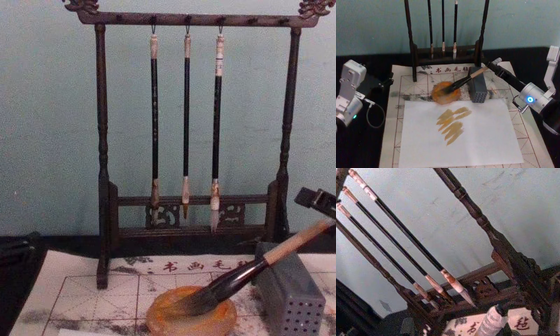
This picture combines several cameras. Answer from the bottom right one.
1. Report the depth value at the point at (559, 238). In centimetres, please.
33 centimetres.
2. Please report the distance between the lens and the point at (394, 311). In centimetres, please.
89 centimetres.
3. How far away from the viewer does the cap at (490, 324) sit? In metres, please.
0.15 metres.
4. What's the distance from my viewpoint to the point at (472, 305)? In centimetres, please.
33 centimetres.
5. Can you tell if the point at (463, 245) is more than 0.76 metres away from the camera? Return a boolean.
False
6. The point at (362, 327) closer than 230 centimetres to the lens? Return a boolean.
True
